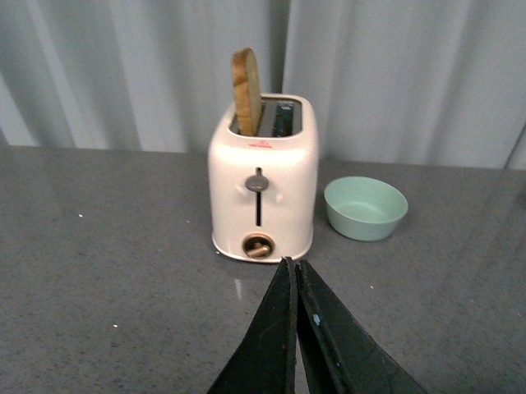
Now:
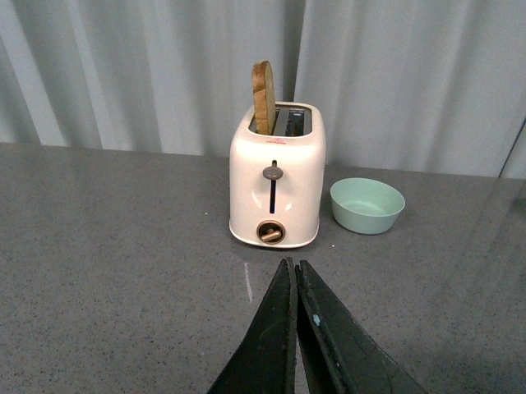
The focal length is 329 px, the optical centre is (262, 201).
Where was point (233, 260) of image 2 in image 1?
[216, 278]
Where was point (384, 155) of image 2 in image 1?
[382, 148]
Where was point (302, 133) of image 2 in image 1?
[290, 132]
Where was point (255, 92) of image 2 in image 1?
[235, 85]
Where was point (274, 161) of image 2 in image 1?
[258, 168]
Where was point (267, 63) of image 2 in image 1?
[249, 51]
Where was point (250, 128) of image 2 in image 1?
[231, 128]
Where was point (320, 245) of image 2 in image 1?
[314, 255]
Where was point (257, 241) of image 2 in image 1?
[244, 256]
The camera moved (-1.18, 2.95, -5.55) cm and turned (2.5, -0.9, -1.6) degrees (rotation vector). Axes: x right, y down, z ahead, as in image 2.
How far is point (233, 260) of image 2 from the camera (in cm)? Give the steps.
Same point in image 1: (216, 278)
Lens distortion: small
Corrected for the turn = (216, 278) rotated by (-2.5, 0.9, 1.6) degrees = (218, 292)
Disparity in y = 292 − 260 = 32 px
Pixels from centre = 292 − 201 = 91 px
Depth = (focal length × move down − pixels from centre × move ahead) ÷ disparity = (329 × 2.95 − 91 × (-5.55)) ÷ 32 = (970.55 − (-505.05)) ÷ 32 = 1475.6 ÷ 32 = 46.1 cm
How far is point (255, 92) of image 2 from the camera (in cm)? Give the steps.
Same point in image 1: (235, 85)
Lens distortion: small
Corrected for the turn = (235, 85) rotated by (-2.5, 0.9, 1.6) degrees = (244, 100)
Disparity in x = 244 − 255 = -11 px
Pixels from centre = 244 − 262 = -18 px
Depth = (focal length × move right − pixels from centre × move ahead) ÷ disparity = (329 × (-1.18) − (-18) × (-5.55)) ÷ (-11) = (-388.22 − 99.9) ÷ (-11) = -488.12 ÷ (-11) = 44.4 cm
